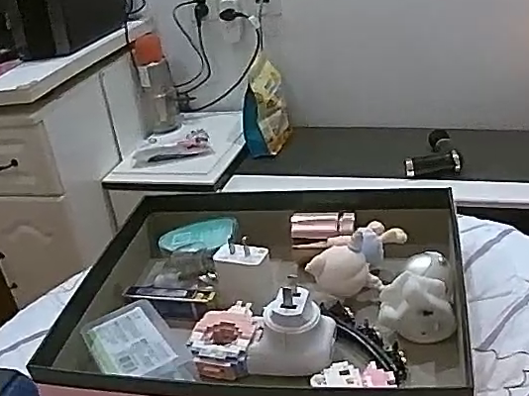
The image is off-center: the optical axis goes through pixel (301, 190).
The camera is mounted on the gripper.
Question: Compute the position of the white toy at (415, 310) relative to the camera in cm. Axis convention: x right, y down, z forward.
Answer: 8.4, 7.2, 40.7

